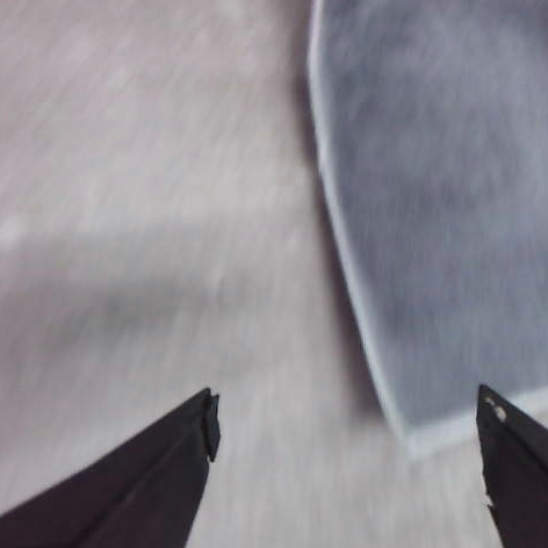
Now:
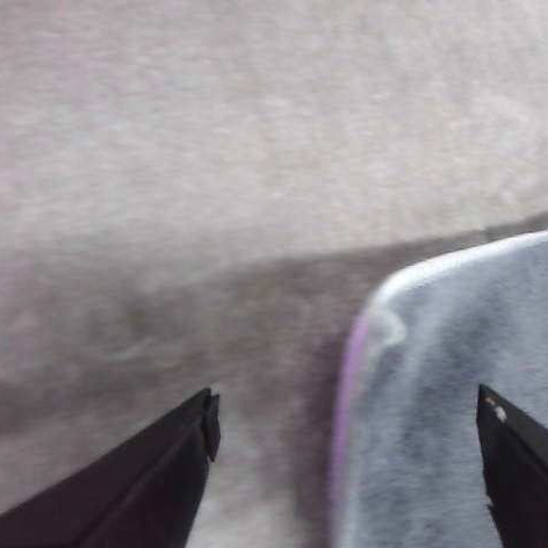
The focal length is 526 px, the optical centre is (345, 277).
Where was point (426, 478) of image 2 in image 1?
[367, 86]
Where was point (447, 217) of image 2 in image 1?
out of view
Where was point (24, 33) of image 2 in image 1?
out of view
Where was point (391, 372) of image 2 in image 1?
[351, 29]
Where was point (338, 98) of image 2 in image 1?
out of view
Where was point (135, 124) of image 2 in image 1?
out of view
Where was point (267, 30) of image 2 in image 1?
out of view
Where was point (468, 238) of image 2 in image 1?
out of view
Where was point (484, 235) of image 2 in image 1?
out of view
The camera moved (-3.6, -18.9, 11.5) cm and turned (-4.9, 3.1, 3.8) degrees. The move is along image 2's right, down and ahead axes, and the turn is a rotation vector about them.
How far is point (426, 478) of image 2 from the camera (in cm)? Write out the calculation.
In image 1: (367, 86)
Lens distortion: small
With the camera's turn undone = (367, 86) rotated by (4.9, -3.1, -3.8) degrees = (324, 33)
Shift in y = 33 - 478 = -445 px
Pixels from centre = 33 - 277 = -244 px
Depth = (focal length * move down - pixels from centre * move ahead) / shift = (526 * (-18.9) - (-244) * 11.5) / (-445) = (-9941.4 - (-2806)) / (-445) = -7135.4 / (-445) = 16.0 cm
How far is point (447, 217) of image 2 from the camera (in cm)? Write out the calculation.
In image 1: out of view, so can't triangulate
Depth by eye ≈ 18.1 cm
